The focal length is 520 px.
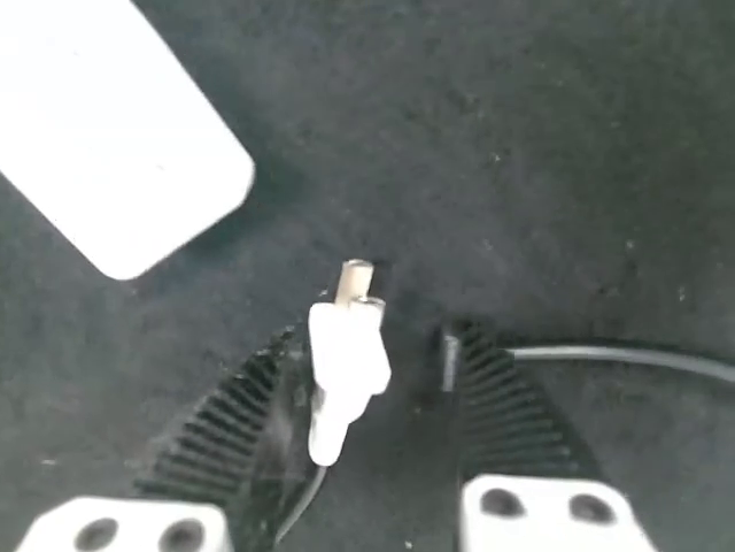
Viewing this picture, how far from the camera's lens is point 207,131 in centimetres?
9.5

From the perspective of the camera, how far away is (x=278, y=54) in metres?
0.095

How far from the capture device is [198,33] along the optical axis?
9.2 centimetres

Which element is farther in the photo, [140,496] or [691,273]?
[691,273]

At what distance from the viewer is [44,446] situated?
0.395 feet

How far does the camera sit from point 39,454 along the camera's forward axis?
0.398 ft

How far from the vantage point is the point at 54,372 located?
11.4cm

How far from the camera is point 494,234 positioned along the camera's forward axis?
112 mm

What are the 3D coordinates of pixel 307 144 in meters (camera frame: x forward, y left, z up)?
(0.101, 0.010, 0.024)

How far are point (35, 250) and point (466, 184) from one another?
0.287 ft

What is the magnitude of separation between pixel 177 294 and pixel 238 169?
0.031 meters

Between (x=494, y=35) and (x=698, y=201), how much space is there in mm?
59

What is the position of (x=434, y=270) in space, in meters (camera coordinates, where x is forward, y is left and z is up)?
(0.114, -0.016, 0.000)

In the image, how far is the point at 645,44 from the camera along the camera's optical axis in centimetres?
10.1

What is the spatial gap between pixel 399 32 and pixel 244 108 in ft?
0.104

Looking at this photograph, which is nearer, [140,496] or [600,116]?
[140,496]

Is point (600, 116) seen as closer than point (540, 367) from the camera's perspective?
Yes

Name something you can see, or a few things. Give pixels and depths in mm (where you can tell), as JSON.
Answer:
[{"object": "small white two-prong plug", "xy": [346, 366], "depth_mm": 107}, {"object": "white outlet socket", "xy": [115, 138]}]
